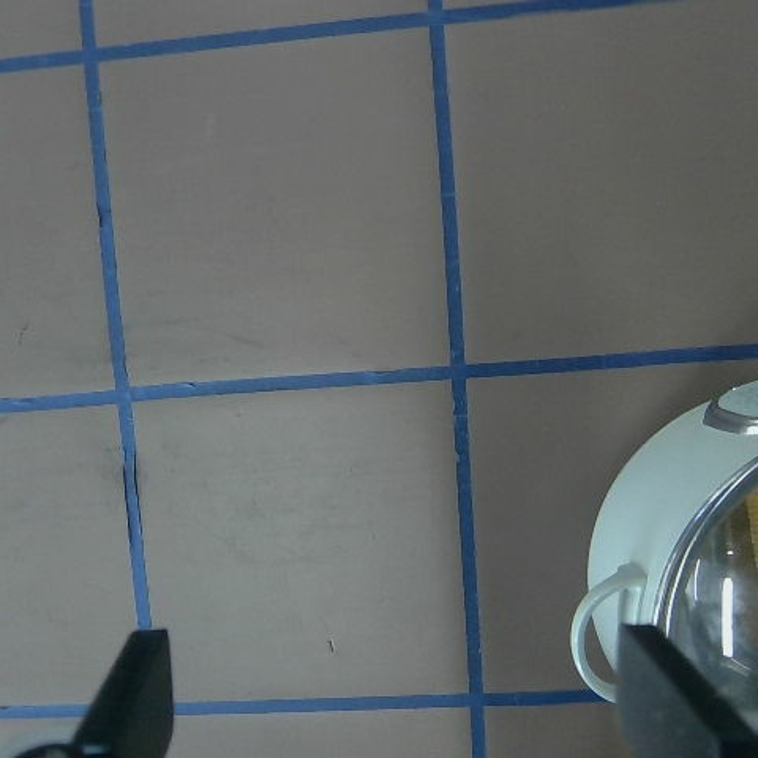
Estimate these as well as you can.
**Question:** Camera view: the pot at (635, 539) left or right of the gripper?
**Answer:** I'm going with right.

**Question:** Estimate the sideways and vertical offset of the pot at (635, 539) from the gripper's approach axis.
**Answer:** You'd move 6.3 in to the right and 2.3 in down.

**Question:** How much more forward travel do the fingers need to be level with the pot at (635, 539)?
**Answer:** Estimated 9.8 in.

